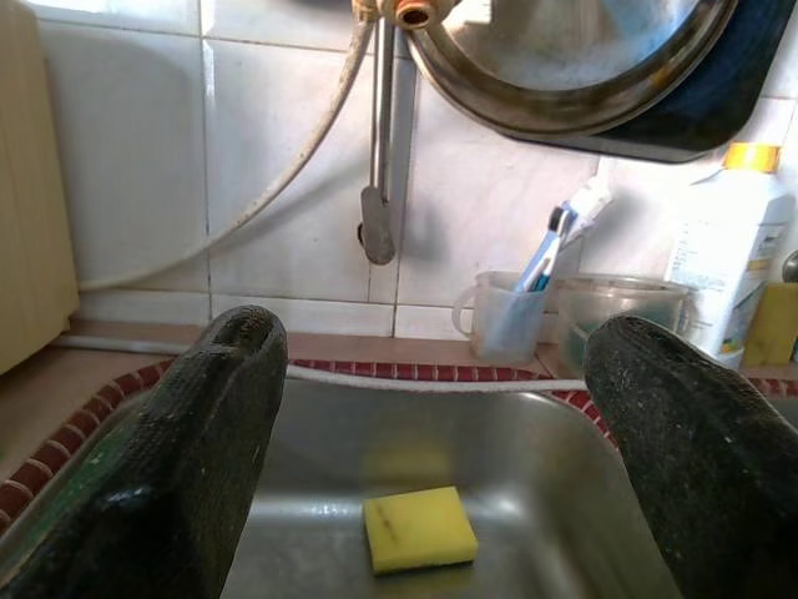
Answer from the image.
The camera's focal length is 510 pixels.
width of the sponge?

approx. 0.094m

